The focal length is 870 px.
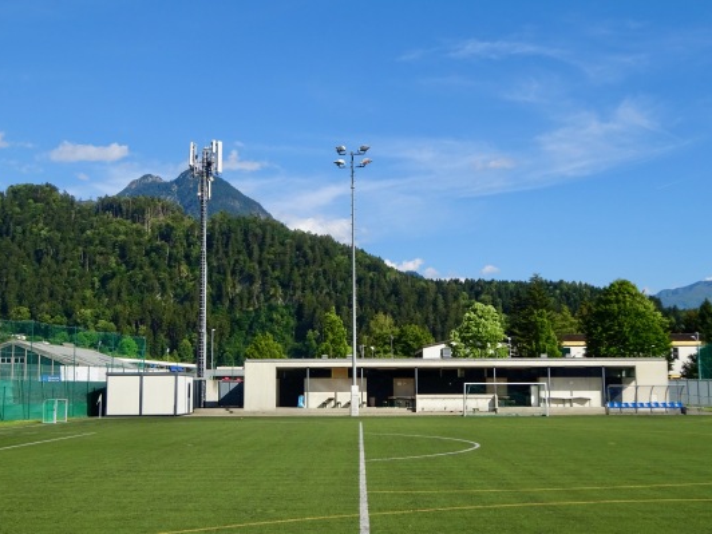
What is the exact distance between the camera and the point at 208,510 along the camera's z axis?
1129 centimetres

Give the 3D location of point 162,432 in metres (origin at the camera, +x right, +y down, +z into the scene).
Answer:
(-7.08, 6.08, 31.76)

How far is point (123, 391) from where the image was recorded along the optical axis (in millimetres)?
55165

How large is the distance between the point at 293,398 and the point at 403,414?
17.6 meters

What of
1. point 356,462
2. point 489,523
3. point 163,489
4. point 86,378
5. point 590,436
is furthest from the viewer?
point 86,378

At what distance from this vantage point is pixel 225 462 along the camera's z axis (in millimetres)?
18545

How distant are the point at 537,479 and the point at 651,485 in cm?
184

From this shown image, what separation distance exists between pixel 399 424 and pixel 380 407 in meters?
26.5

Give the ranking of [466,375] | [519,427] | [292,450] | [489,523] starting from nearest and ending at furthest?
[489,523]
[292,450]
[519,427]
[466,375]

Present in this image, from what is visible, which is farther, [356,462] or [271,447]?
[271,447]

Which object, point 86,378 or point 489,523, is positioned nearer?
point 489,523

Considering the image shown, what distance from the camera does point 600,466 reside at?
17295 millimetres

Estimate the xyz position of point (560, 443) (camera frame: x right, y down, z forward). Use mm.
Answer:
(5709, 4944, 24400)

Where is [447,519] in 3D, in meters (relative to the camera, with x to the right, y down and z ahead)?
(1.10, 3.04, 10.48)

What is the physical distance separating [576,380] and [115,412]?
3221 centimetres

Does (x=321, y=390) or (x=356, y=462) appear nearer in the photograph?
(x=356, y=462)

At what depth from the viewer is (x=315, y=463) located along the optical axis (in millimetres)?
18303

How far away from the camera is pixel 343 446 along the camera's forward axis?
23810 millimetres

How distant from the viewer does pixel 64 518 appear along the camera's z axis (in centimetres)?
1077

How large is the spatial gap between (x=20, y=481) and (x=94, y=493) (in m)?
2.62

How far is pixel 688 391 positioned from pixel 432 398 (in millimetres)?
21091

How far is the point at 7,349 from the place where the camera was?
143ft

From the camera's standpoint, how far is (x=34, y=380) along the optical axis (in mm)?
46291
